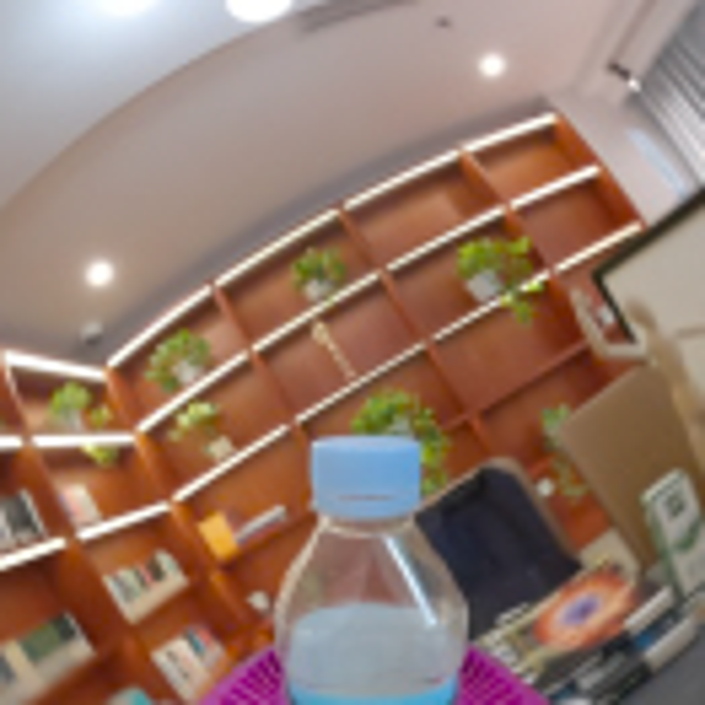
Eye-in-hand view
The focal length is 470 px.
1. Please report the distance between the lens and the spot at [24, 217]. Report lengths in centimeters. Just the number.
146.3
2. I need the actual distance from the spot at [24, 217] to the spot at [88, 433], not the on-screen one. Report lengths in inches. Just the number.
43.2
